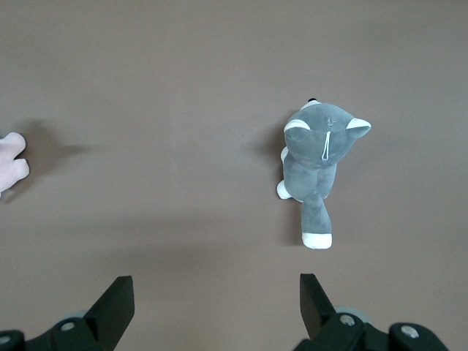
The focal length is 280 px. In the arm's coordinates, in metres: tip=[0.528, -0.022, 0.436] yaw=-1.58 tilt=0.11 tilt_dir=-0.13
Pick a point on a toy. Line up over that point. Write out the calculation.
Toy: at (320, 133)
Going straight down, the gripper lands at: (226, 204)
Gap right in the image ≈ 0.155 m
Gap up in the image ≈ 0.126 m
Image right, in the arm's axes = (cos(yaw), sin(yaw)) = (cos(-1.58), sin(-1.58)) = (-0.009, -1.000)
Image up, in the arm's axes = (-sin(yaw), cos(yaw)) = (1.000, -0.009)
Move = gap right × image right + gap up × image up = 0.155 × (-0.009, -1.000) + 0.126 × (1.000, -0.009) = (0.125, -0.156) m
New position = tip + move = (0.528, -0.022) + (0.125, -0.156) = (0.653, -0.178) m
Length of the move = √(0.125² + (-0.156)²) = 0.200 m
Lined up to begin with (within 0.02 m)? 0.200 ≥ 0.02, so no
